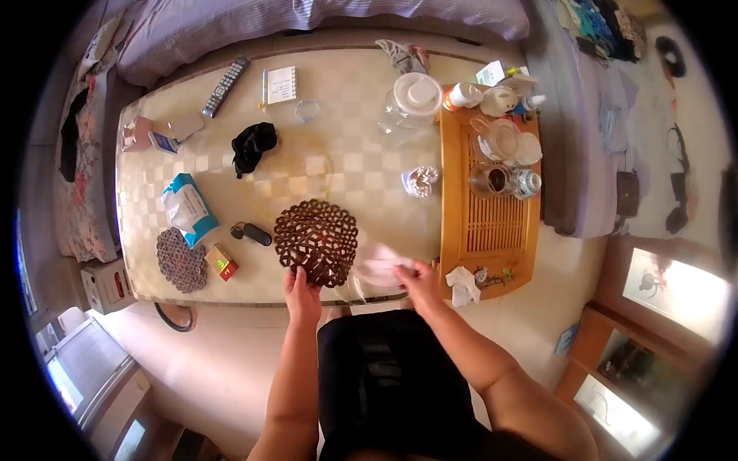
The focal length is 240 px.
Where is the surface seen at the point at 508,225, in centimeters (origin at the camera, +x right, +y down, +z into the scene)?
(35.2, 0.3, 57.0)

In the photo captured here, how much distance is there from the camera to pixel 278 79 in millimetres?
467

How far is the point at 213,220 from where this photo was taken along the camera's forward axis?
0.495m

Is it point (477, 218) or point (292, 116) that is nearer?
point (292, 116)

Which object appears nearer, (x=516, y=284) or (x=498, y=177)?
(x=498, y=177)

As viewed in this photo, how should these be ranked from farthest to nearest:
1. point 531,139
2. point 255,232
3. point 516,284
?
point 516,284
point 255,232
point 531,139

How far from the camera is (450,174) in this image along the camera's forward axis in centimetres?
51.9

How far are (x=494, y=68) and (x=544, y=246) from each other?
4.102ft

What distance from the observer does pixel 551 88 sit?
826mm

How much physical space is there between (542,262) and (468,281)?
1.118 meters

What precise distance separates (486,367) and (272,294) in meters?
0.525

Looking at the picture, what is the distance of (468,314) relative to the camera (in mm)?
1303

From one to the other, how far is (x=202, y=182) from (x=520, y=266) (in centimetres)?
91.9

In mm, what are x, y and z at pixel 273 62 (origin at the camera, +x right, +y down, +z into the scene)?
(-276, -426, 465)

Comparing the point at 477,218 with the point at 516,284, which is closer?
the point at 477,218

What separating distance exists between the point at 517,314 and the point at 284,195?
1530 mm

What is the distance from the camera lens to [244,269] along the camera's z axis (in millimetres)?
539

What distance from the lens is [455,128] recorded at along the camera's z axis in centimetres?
50.0

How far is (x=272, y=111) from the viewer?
19.12 inches

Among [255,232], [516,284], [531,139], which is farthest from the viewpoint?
[516,284]

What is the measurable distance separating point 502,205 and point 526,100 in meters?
0.288

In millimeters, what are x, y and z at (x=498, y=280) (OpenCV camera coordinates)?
(337, 157, 589)

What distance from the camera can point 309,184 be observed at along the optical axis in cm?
53.4
